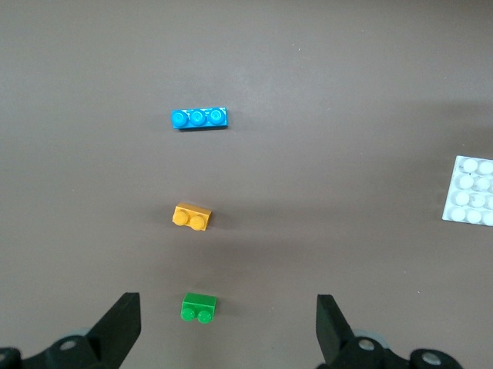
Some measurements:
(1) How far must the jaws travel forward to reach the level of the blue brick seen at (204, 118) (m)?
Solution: roughly 0.355 metres
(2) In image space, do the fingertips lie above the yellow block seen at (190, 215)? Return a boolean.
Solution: false
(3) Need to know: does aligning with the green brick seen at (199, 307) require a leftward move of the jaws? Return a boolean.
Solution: true
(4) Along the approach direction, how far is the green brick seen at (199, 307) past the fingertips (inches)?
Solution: roughly 15.2 inches
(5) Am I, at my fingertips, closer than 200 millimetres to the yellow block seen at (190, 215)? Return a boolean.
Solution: false
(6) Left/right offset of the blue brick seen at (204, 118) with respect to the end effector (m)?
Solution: 0.065 metres left
